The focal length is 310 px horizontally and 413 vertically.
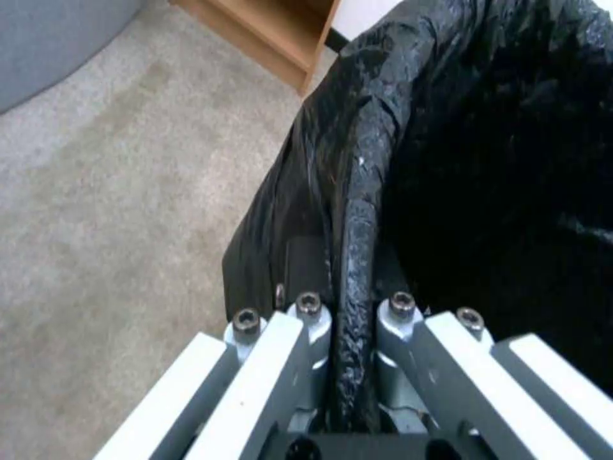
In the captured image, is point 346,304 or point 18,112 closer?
point 346,304

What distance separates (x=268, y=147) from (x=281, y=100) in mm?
159

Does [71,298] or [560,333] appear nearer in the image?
[560,333]

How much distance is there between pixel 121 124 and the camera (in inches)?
22.00

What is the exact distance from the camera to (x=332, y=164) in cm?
11.3

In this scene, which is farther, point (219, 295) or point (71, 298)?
point (219, 295)

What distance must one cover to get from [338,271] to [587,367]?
0.22 meters

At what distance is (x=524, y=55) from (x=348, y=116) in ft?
0.37

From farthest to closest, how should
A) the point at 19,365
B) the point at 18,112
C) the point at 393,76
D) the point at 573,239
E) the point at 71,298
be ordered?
the point at 18,112 > the point at 71,298 > the point at 19,365 > the point at 573,239 > the point at 393,76

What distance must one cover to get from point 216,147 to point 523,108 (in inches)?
22.00

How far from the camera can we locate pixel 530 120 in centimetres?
17.7

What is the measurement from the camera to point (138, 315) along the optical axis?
0.42 m

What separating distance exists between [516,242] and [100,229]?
0.51 meters

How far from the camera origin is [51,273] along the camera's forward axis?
401 mm

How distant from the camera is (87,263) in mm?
426

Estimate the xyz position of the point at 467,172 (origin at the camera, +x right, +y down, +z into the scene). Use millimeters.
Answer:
(103, -28, 201)

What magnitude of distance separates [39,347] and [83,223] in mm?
140

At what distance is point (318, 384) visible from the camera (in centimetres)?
9.0

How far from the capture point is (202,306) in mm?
470

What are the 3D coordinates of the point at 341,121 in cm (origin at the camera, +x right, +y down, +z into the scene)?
(1.2, -2.9, 11.4)

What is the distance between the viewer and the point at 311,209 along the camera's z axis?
0.395 feet

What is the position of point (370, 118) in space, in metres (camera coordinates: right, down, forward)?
(0.022, -0.028, 0.107)

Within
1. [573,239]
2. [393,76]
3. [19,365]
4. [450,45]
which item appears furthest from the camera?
[19,365]
